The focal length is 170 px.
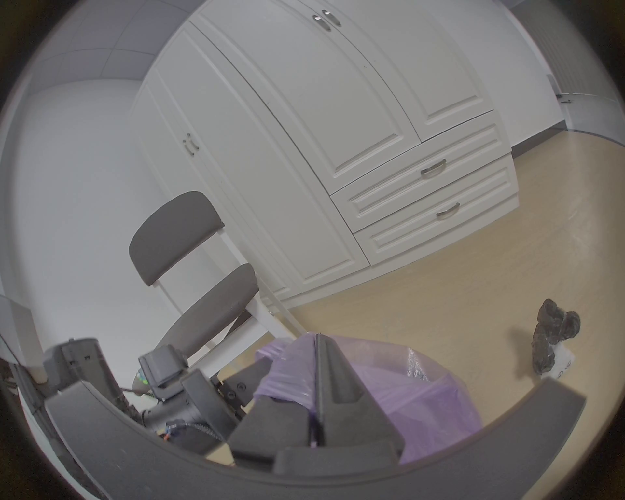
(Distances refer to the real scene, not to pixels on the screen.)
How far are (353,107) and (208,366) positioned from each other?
81.6 cm

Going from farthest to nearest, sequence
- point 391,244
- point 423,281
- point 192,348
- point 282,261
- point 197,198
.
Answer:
point 282,261
point 391,244
point 423,281
point 197,198
point 192,348

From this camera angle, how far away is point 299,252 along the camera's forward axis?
0.79 meters

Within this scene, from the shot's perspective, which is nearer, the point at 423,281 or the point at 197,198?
the point at 197,198

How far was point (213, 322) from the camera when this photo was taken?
240 millimetres

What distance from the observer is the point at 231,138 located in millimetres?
593

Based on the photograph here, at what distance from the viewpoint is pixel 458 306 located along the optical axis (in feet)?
1.33

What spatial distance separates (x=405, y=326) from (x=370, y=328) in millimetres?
131

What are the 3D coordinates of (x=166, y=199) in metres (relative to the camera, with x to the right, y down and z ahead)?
(-0.911, -0.319, 0.822)

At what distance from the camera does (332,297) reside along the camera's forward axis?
2.837 feet

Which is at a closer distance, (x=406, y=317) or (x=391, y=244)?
(x=406, y=317)

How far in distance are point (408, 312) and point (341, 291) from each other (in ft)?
1.28

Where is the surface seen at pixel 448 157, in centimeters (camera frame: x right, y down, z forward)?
(48.8, -33.6, 45.9)

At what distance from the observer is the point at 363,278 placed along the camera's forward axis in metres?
0.80

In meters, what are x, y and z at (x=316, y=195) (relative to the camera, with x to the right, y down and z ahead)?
(0.015, -0.218, 0.648)

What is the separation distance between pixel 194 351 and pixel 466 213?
0.94 m

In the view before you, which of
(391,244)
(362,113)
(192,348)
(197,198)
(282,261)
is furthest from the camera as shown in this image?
(282,261)

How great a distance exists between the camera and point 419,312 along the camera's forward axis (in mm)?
491

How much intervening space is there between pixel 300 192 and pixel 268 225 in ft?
0.73

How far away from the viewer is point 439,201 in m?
0.55

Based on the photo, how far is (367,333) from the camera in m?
0.56

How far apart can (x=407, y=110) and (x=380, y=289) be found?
0.71 meters
